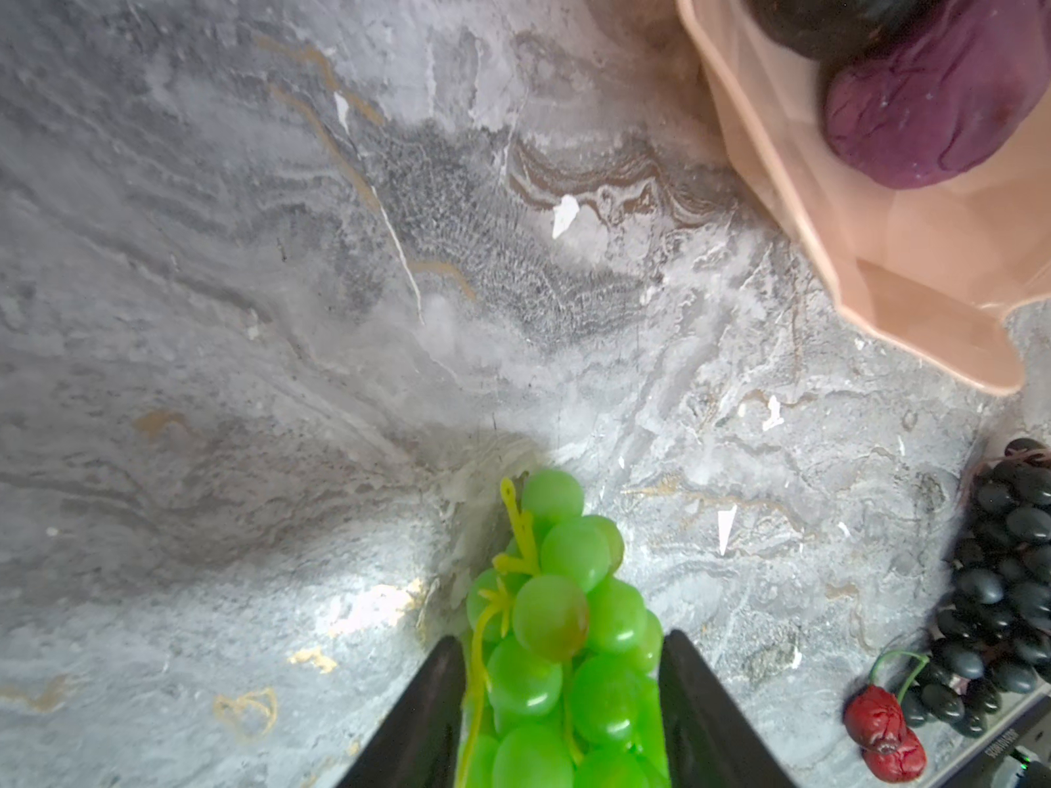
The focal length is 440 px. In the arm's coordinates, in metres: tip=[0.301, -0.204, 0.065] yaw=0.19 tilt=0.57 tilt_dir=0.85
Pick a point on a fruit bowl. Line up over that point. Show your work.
Fruit bowl: pixel (1040, 225)
Spot straight below the gripper: (560, 649)
Offset right in the image ~ 0.197 m
Offset up in the image ~ 0.101 m
Image right, in the arm's axes = (cos(yaw), sin(yaw)) = (cos(0.19), sin(0.19)) = (0.982, 0.189)
Image up, in the arm's axes = (-sin(yaw), cos(yaw)) = (-0.189, 0.982)
Move = offset right * image right + offset up * image up = 0.197 * (0.982, 0.189) + 0.101 * (-0.189, 0.982) = (0.174, 0.136) m
Target = tip + move = (0.301, -0.204) + (0.174, 0.136) = (0.475, -0.068) m
Distance to move = sqrt(0.174**2 + 0.136**2) = 0.221 m
Lined up already (within 0.02 m)? 0.221 >= 0.02, so no
